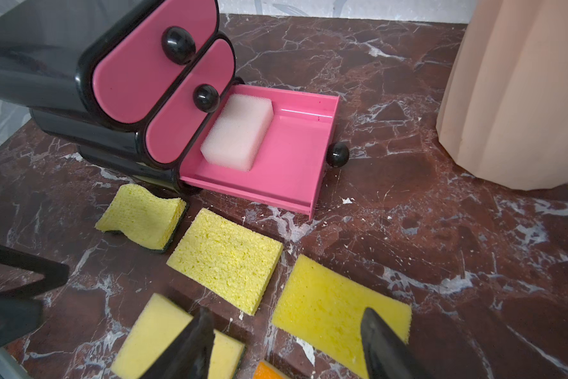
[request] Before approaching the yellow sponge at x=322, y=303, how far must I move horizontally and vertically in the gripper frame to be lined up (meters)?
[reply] right 0.036 meters, down 0.096 meters
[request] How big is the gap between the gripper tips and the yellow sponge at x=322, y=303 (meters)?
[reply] 0.131 meters
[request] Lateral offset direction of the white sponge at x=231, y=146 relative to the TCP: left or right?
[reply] left
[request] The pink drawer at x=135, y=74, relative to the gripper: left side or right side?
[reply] left
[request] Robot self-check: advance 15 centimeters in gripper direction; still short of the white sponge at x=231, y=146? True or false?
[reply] true
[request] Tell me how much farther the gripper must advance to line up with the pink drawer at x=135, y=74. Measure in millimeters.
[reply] 155 millimeters
